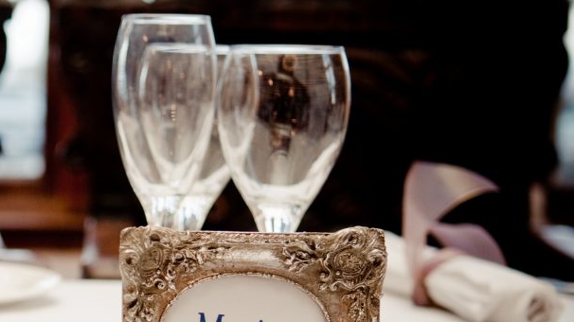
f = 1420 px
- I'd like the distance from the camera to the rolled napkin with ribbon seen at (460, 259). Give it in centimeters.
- around 92.1 cm
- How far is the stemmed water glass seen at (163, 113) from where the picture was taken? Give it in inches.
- around 28.6 in
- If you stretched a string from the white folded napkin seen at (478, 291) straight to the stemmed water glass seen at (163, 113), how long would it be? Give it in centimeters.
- around 27.1 cm
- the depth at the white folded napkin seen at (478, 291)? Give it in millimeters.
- around 881 mm
